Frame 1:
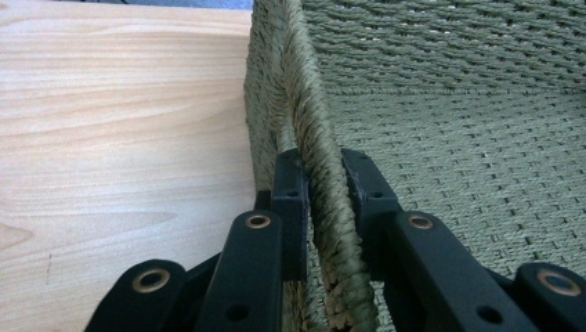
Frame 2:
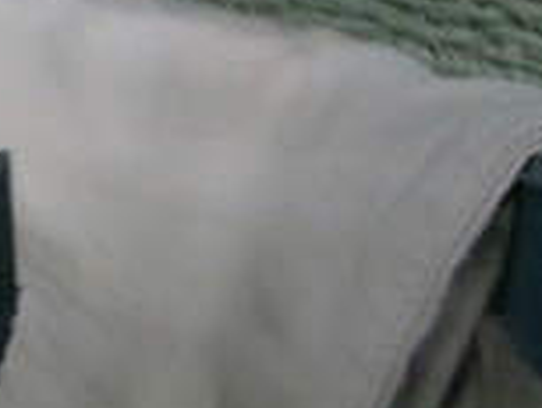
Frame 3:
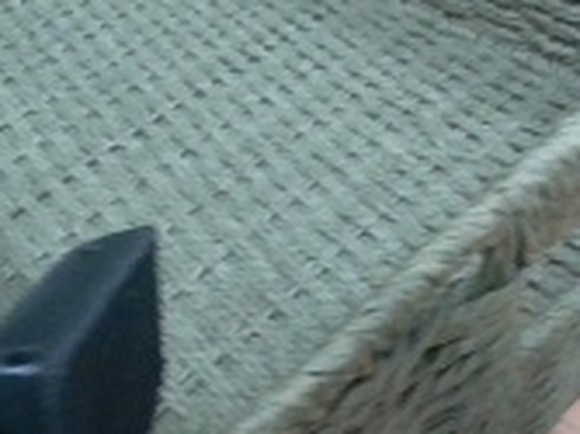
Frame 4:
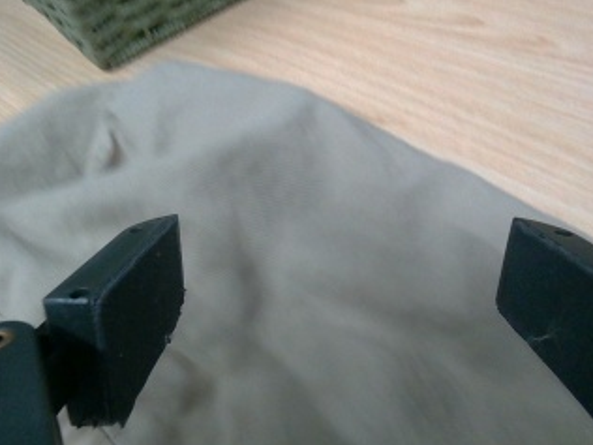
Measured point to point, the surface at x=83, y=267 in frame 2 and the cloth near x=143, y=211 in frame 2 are 0.018 meters apart.
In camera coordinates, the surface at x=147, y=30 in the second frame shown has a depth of 0.181 meters.
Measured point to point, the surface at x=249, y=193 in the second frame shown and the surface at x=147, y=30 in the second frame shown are 0.050 meters apart.
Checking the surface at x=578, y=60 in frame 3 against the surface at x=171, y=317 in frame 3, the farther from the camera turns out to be the surface at x=578, y=60 in frame 3.
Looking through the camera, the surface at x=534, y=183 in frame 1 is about 0.241 meters away.
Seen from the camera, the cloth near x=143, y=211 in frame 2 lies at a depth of 0.166 meters.
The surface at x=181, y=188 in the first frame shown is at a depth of 0.188 meters.
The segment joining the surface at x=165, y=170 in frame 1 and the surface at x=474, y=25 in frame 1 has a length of 0.239 meters.
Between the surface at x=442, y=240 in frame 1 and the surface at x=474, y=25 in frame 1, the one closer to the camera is the surface at x=442, y=240 in frame 1.
